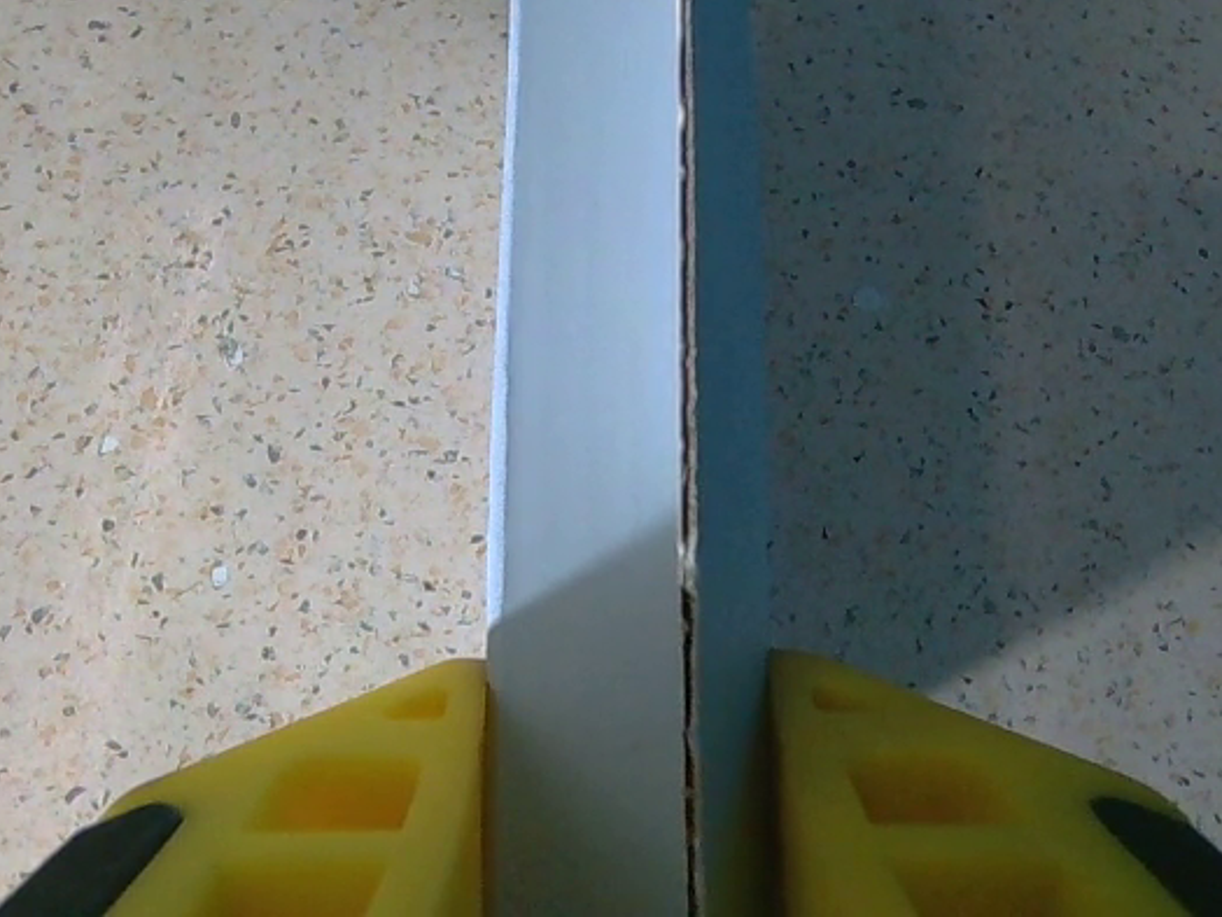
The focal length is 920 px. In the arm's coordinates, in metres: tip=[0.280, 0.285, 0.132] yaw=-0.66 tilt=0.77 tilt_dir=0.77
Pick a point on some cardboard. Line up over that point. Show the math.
Cardboard: at (628, 437)
Where the gripper would land: (628, 705)
Offset right in the picture ~ -0.002 m
Offset up in the picture ~ 0.024 m
Picture right, in the arm's axes = (cos(yaw), sin(yaw)) = (cos(-0.66), sin(-0.66)) = (0.790, -0.613)
Picture up, in the arm's axes = (-sin(yaw), cos(yaw)) = (0.613, 0.790)
Move = offset right * picture right + offset up * picture up = -0.002 * (0.790, -0.613) + 0.024 * (0.613, 0.790) = (0.013, 0.020) m
Target = tip + move = (0.280, 0.285) + (0.013, 0.020) = (0.293, 0.305) m
Length of the move = sqrt(0.013**2 + 0.020**2) = 0.024 m
Lined up before the move (within 0.02 m)? 0.024 >= 0.02, so no
